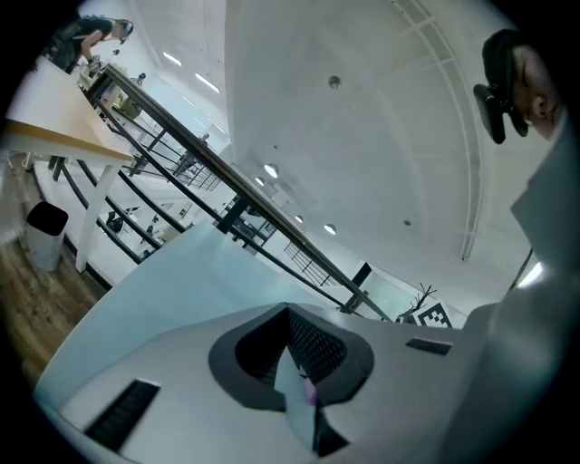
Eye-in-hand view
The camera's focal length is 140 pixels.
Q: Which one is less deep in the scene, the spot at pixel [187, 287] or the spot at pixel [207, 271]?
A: The spot at pixel [187, 287]
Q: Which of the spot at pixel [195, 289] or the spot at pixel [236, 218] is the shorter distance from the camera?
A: The spot at pixel [195, 289]
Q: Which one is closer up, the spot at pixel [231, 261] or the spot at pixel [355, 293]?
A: The spot at pixel [231, 261]
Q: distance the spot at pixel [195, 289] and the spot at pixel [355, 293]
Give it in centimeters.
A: 139.6 cm
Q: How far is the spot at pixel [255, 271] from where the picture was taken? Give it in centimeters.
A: 55.7 cm
